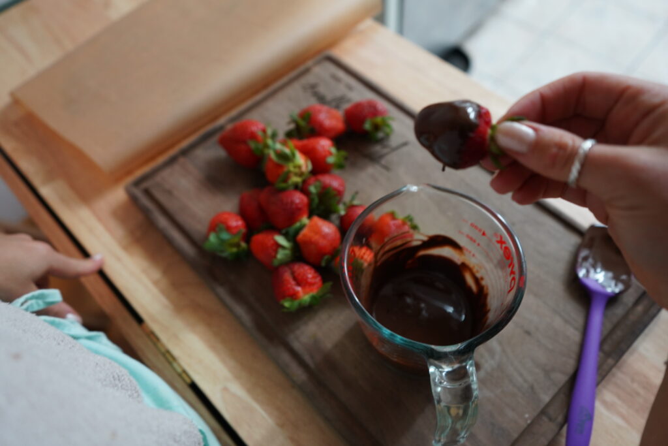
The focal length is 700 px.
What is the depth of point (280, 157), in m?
0.400
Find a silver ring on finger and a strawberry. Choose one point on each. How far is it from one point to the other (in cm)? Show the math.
Silver ring on finger: at (579, 161), depth ≈ 28.4 cm
Strawberry: at (459, 134), depth ≈ 31.0 cm
Offset in the image plane ≈ 4.6 cm
Depth offset = 31.0 - 28.4 = 2.6 cm
Distance = √(offset in the image plane² + depth offset²) = √(4.6² + 2.6²) = 5.3 cm
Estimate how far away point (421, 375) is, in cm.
35.2
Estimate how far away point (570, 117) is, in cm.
36.2
